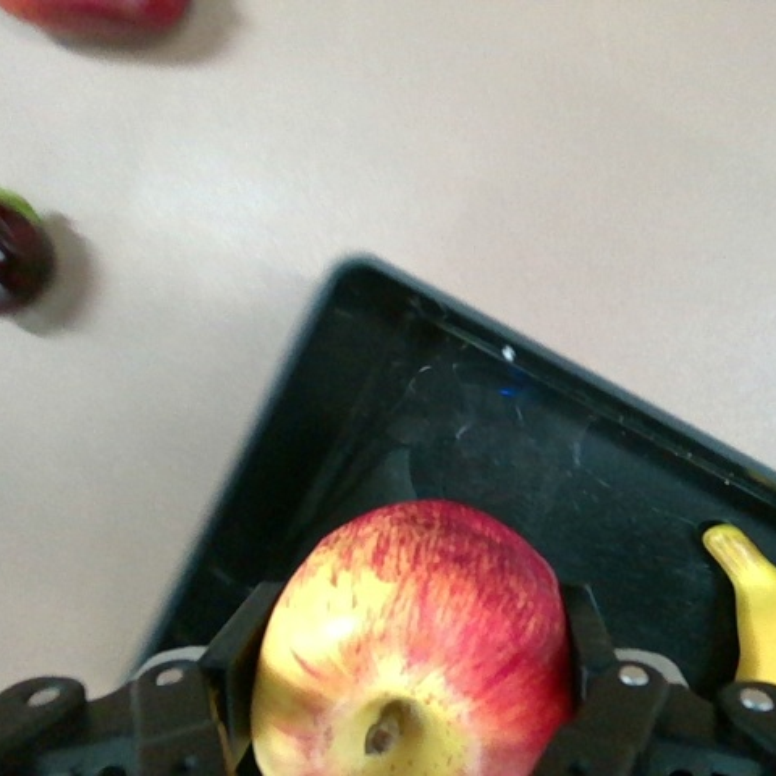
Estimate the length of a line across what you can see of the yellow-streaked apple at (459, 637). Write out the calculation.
True size ≈ 6.3 cm
Endpoints: (265, 637), (566, 637)
Size in pixels = 566 - 265 = 301 px
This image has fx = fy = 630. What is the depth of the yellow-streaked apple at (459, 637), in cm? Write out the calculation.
Distance = focal length · true size / size in pixels = 630 · 6.3 / 301 = 13.2 cm
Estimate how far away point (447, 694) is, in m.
0.120
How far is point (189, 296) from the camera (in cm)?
32.9
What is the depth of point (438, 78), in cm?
30.9
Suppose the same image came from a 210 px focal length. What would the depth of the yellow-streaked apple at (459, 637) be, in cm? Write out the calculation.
Distance = focal length · true size / size in pixels = 210 · 6.3 / 301 = 4.4 cm
